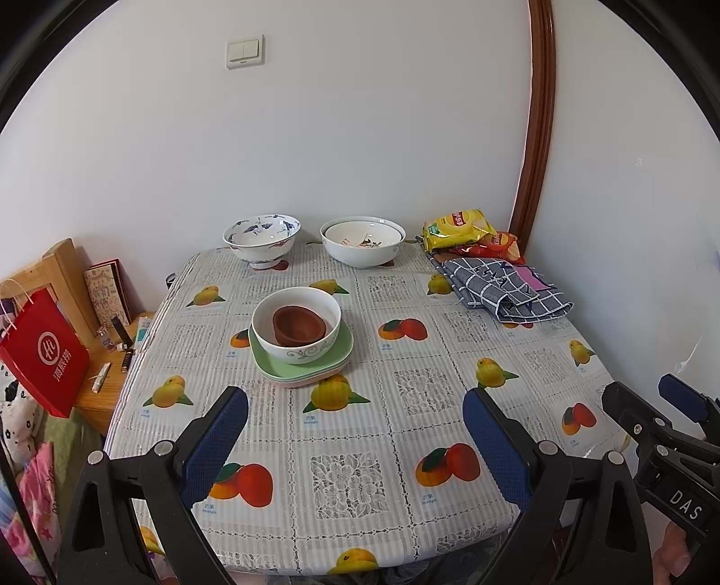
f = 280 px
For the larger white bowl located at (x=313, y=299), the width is 12 centimeters.
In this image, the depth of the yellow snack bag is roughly 63 centimeters.
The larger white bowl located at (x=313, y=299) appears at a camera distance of 41 centimeters.
